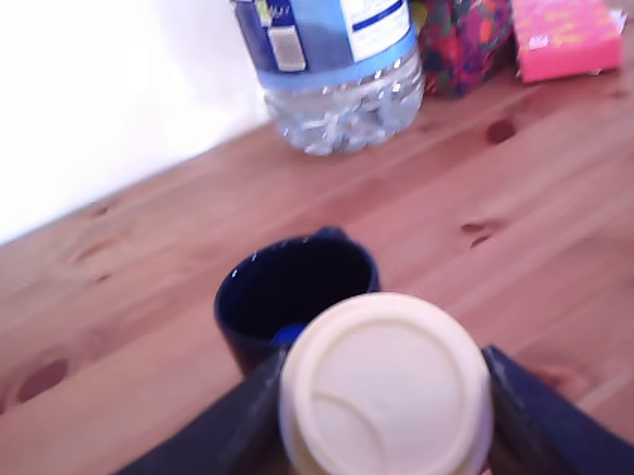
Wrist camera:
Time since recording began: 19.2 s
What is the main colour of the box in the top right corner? Bright pink
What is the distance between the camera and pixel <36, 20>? 0.582 metres
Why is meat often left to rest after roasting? Resting helps the meat hold on to its juices when it is cut.
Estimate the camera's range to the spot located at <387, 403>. 0.112 metres
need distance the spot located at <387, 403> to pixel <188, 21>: 0.591 metres
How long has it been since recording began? 19.2 s
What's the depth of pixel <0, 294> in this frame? 0.575 metres
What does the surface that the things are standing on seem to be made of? It seems to be made of wood, with visible grain and knots.
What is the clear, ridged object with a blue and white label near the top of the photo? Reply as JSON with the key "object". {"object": "water bottle"}
